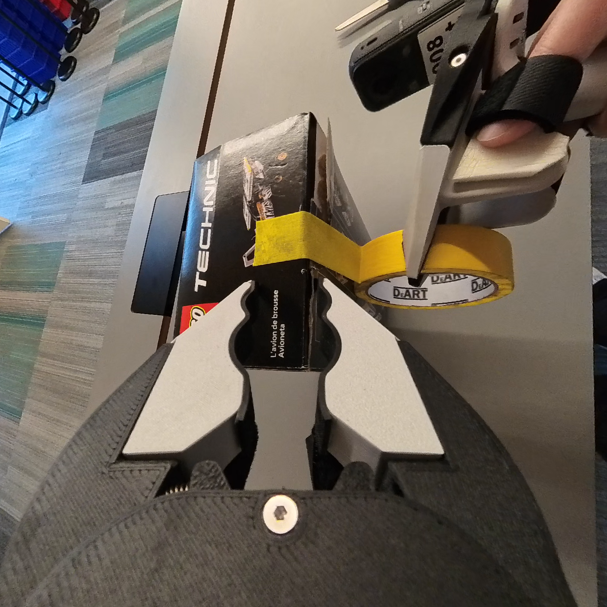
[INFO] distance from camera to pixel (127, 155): 203 cm
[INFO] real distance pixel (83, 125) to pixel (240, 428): 327 cm
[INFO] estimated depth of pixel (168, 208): 60 cm
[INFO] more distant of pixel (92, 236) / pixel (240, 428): pixel (92, 236)
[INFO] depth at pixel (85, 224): 206 cm
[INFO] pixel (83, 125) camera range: 237 cm
